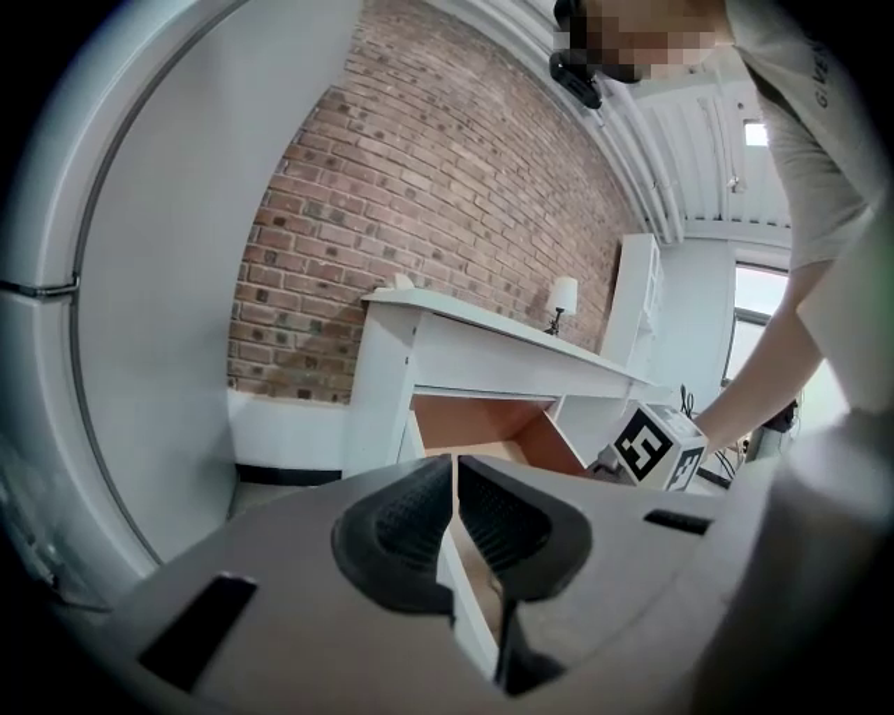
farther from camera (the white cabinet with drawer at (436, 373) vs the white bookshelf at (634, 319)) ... the white bookshelf
